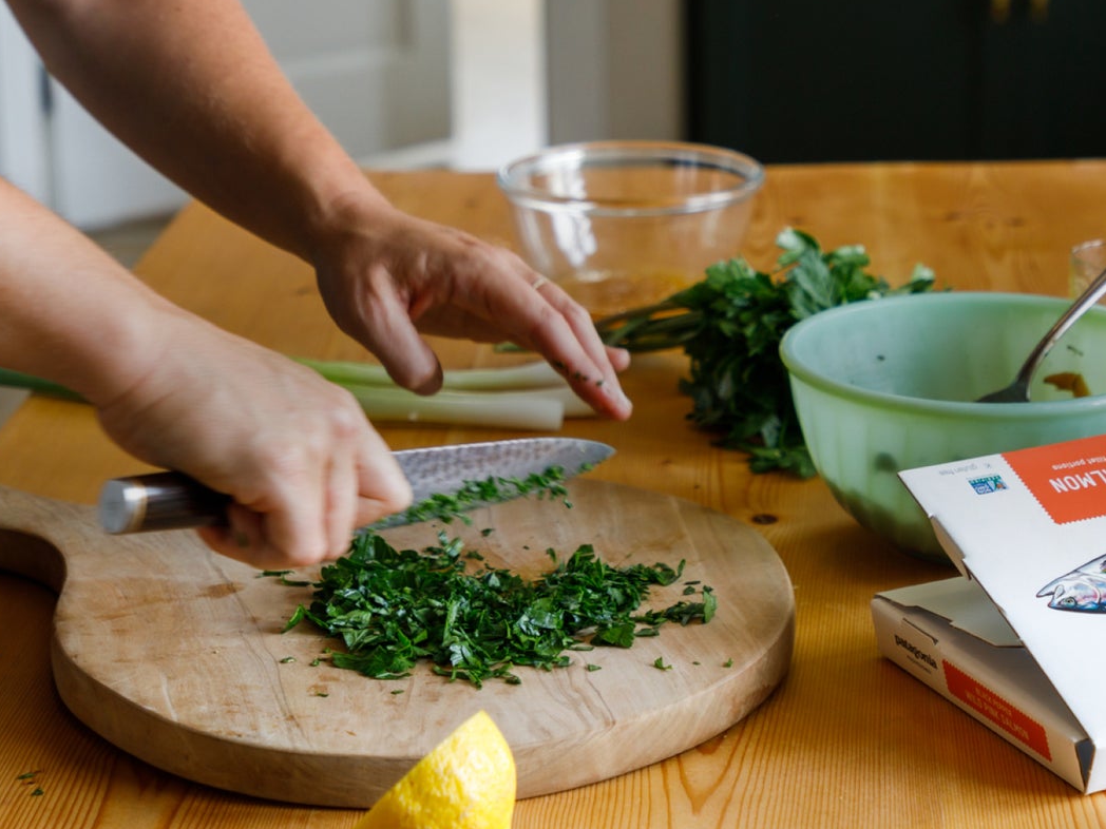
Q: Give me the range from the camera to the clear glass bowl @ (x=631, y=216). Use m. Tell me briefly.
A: 1.52 m.
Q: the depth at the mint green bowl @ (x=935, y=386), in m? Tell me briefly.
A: The mint green bowl @ (x=935, y=386) sits about 1.31 m away.
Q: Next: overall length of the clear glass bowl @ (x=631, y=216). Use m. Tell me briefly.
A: It's about 0.15 m long.
